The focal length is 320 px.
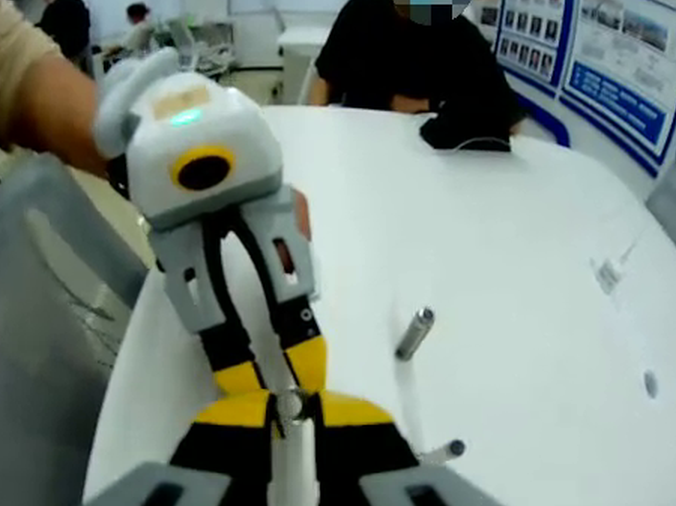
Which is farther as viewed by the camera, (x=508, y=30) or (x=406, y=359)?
(x=508, y=30)

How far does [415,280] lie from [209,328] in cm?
21.9

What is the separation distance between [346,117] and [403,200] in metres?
0.302

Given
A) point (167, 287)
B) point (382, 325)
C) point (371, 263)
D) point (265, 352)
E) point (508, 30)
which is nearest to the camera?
point (167, 287)

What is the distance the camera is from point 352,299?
287mm

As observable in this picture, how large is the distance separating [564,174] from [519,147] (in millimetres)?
131

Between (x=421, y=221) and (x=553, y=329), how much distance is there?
209 millimetres

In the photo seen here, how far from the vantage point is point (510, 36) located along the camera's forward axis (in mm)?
2313

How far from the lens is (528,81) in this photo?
2.268 metres

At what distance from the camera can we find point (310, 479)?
0.171 metres

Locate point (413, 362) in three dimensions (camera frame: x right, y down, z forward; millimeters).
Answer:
(64, 90, 246)

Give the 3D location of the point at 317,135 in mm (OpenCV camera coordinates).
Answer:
(-33, -209, 538)

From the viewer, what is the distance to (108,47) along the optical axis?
2.349 m

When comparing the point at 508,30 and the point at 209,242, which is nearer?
the point at 209,242

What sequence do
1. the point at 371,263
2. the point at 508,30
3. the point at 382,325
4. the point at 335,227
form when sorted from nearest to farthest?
the point at 382,325 < the point at 371,263 < the point at 335,227 < the point at 508,30

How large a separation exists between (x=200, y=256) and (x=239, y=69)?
4674mm

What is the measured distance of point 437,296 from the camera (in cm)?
29.9

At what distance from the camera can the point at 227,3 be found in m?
2.992

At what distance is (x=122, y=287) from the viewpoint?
0.850 ft

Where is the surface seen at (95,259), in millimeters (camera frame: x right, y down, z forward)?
(-222, 7, 229)

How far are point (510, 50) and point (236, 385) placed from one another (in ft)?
11.771

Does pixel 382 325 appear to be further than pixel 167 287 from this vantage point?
Yes

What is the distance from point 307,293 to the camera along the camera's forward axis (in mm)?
158
